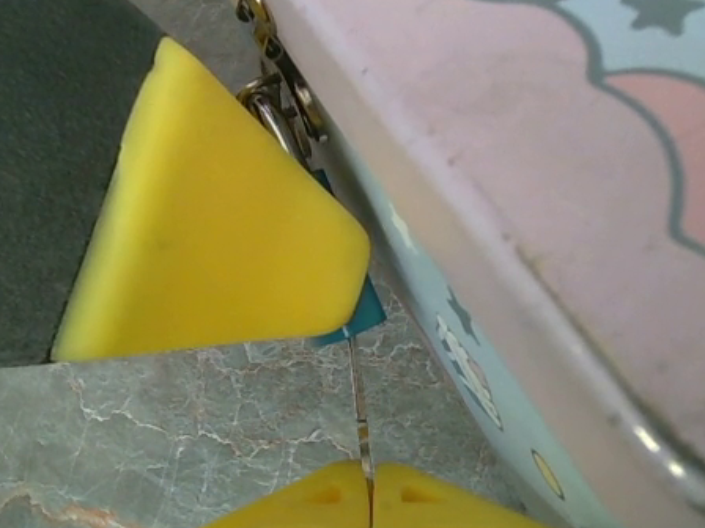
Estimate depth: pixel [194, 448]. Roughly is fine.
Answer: ~178 millimetres
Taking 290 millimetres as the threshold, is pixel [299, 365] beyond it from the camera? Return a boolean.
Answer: false
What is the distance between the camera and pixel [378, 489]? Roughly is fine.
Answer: ~81 millimetres
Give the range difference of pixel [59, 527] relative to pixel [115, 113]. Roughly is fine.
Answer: ~126 millimetres
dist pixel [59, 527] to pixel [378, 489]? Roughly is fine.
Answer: ~151 millimetres
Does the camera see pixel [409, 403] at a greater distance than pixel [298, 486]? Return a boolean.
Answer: true
